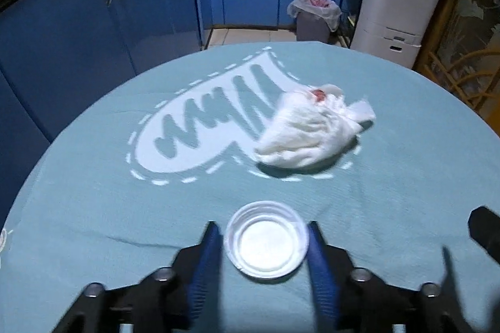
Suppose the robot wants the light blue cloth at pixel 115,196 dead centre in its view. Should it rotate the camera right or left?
Left.
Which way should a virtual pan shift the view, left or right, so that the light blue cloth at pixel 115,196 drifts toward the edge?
Right.
